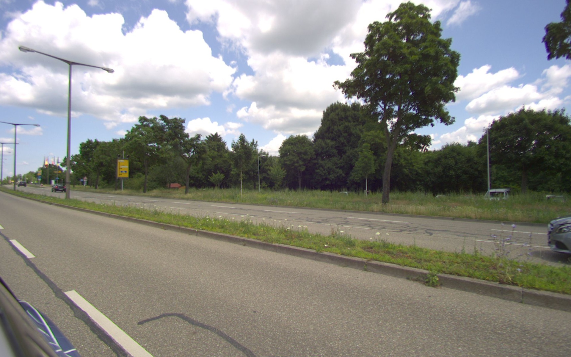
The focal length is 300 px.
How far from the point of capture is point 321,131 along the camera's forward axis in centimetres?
4786

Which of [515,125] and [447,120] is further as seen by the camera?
[515,125]

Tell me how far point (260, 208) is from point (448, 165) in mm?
26934

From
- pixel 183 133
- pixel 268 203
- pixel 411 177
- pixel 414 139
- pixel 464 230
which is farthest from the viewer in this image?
pixel 411 177

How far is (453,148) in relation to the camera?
37503 millimetres

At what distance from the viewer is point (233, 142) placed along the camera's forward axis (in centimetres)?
2769

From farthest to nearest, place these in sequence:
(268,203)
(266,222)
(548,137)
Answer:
(548,137) > (268,203) > (266,222)

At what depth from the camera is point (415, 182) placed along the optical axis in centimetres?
4156

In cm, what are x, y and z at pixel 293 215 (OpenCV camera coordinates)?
(71, 202, 1610)

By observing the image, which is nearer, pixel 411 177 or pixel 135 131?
pixel 411 177

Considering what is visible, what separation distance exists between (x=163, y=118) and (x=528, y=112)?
36.7 metres

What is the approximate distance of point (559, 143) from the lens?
88.1ft

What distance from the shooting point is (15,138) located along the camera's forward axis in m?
44.1

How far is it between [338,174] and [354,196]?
1555cm

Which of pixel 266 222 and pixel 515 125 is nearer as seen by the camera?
pixel 266 222

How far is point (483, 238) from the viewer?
8.45 m

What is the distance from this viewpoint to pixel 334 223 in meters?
12.1

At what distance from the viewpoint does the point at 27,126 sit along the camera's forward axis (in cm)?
4512

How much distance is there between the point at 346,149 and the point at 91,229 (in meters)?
39.1

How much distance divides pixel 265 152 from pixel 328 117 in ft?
45.9

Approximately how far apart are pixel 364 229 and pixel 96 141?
64.7 meters

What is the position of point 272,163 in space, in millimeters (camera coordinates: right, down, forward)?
(-1647, -2466, 55180)

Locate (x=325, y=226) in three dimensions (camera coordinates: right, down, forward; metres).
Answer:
(1.63, 1.76, 10.94)
